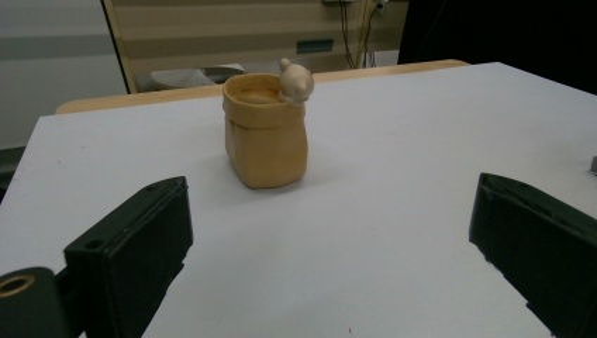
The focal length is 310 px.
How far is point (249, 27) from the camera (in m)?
1.38
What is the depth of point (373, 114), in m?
0.41
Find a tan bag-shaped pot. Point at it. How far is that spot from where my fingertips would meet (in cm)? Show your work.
Where the fingertips would meet: pixel (324, 189), depth ≈ 11.4 cm
Tan bag-shaped pot: pixel (266, 130), depth ≈ 24.1 cm
Forward = object depth − fingertip depth = 24.1 − 11.4 = 12.7 cm
Right of the fingertips ≈ -3.5 cm
Down from the fingertips ≈ -3.8 cm
Straight-line distance = √(forward² + right² + down²) = √(12.7² + (-3.5)² + (-3.8)²) = 13.7 cm
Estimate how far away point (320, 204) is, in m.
0.26
